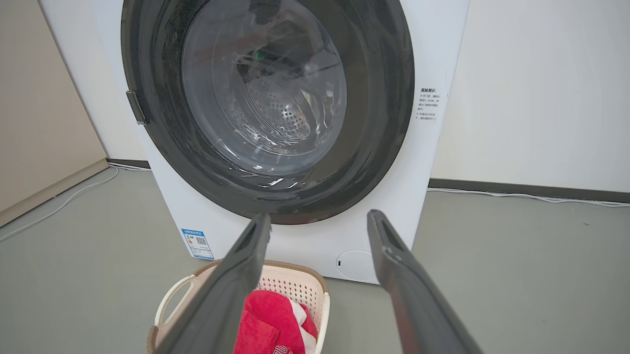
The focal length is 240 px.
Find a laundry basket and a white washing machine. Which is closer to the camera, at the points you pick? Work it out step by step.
Laundry basket: pixel (289, 279), depth ≈ 58.1 cm
White washing machine: pixel (287, 94), depth ≈ 48.3 cm
Depths: 48.3 < 58.1
Closer: white washing machine
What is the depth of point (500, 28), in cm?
75.1
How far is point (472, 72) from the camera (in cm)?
83.9
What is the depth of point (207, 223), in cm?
67.8
